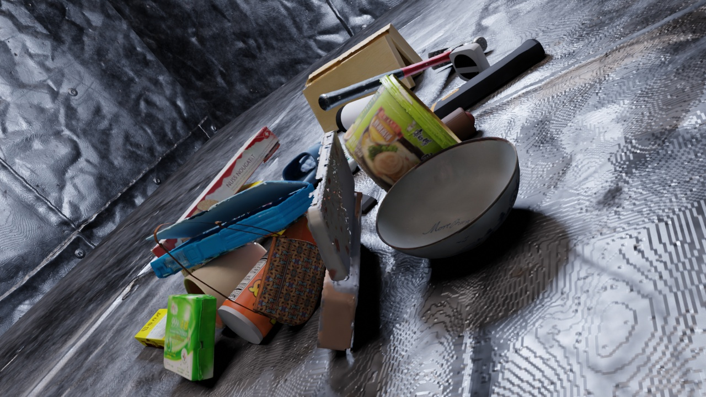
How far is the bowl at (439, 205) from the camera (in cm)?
48.0
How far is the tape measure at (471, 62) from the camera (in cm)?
81.4
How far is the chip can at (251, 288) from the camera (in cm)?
63.4
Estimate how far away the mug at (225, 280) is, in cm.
67.3
